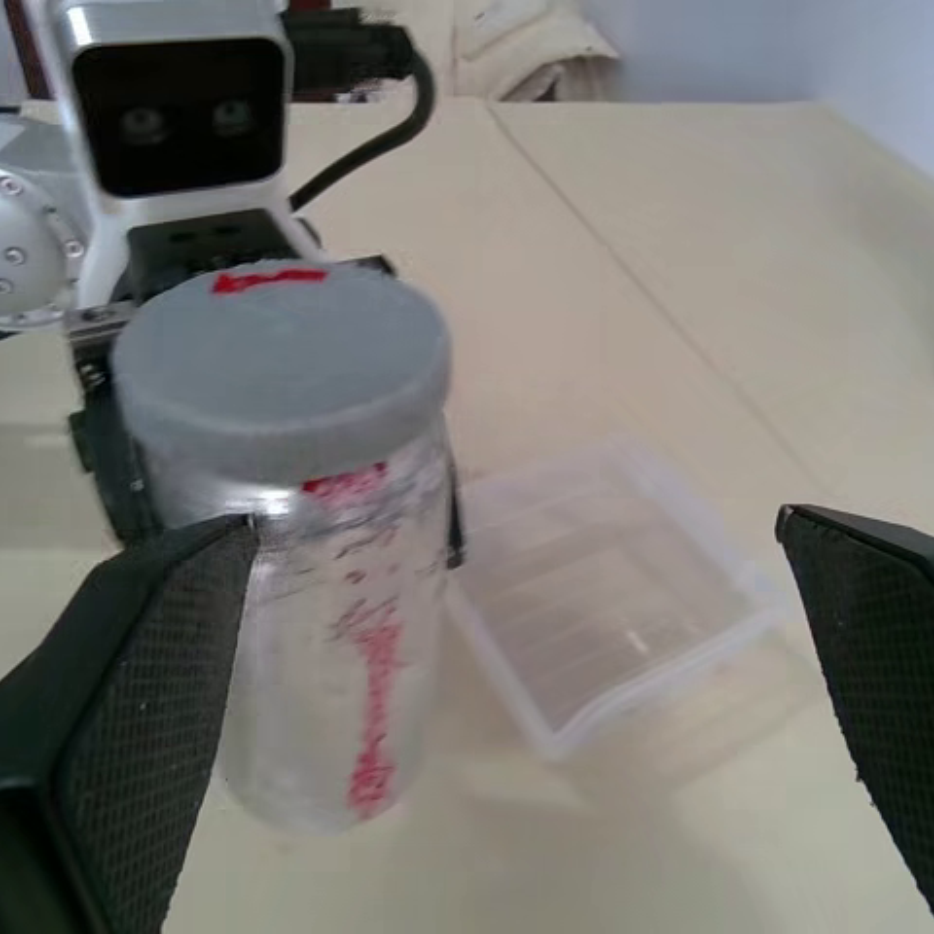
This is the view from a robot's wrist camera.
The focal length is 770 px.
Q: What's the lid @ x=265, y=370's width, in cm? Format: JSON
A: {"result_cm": 4.7}
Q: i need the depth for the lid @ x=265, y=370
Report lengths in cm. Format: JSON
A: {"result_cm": 10.7}
